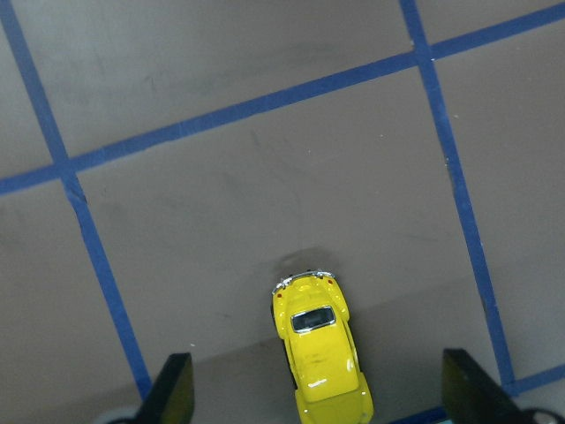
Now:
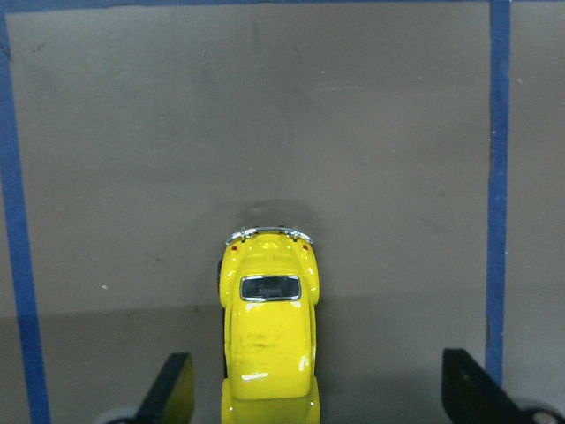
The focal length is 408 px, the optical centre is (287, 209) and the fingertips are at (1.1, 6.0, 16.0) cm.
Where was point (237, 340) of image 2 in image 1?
[298, 361]
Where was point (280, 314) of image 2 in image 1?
[324, 336]
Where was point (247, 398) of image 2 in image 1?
[316, 400]
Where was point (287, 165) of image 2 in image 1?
[301, 223]
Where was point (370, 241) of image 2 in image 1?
[377, 262]
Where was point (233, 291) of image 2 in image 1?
[287, 327]
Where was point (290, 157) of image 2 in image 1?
[302, 217]
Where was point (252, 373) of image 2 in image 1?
[315, 381]
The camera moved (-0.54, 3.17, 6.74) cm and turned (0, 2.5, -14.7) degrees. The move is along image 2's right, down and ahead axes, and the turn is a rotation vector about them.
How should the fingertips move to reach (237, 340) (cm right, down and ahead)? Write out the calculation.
Match in image 1: (298, 361)
Lens distortion: small
With the camera's turn undone = (298, 361) rotated by (0, -2.5, 14.7) degrees = (241, 357)
Parallax in y = 357 − 340 = 17 px
Pixels from centre = 357 − 209 = 148 px
Depth = (focal length × move down − pixels from centre × move ahead) ÷ parallax = (408 × 3.17 − 148 × 6.74) ÷ 17 = (1293.36 − 997.52) ÷ 17 = 295.84 ÷ 17 = 17.4 cm
Right of the camera = (x − centre x) × depth ÷ focal length = (237 − 287) × 17.4 ÷ 408 = -2.1 cm
Down from the camera = (y − centre y) × depth ÷ focal length = (340 − 209) × 17.4 ÷ 408 = 5.6 cm
From the fingertips = (right, down, depth) − fingertips = (-2.1, 5.6, 17.4) − (1.1, 6.0, 16.0) = (-3.2, -0.4, 1.4) cm
Between the fingers? maybe
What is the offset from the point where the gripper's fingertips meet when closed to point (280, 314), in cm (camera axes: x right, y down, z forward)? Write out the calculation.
Match in image 1: (324, 336)
Lens distortion: small
With the camera's turn undone = (324, 336) rotated by (0, -2.5, 14.7) degrees = (273, 339)
Parallax in y = 339 − 314 = 25 px
Pixels from centre = 339 − 209 = 130 px
Depth = (focal length × move down − pixels from centre × move ahead) ÷ parallax = (408 × 3.17 − 130 × 6.74) ÷ 25 = (1293.36 − 876.2) ÷ 25 = 417.16 ÷ 25 = 16.7 cm
Right of the camera = (x − centre x) × depth ÷ focal length = (280 − 287) × 16.7 ÷ 408 = -0.3 cm
Down from the camera = (y − centre y) × depth ÷ focal length = (314 − 209) × 16.7 ÷ 408 = 4.3 cm
From the fingertips = (right, down, depth) − fingertips = (-0.3, 4.3, 16.7) − (1.1, 6.0, 16.0) = (-1.4, -1.7, 0.7) cm
Between the fingers? maybe
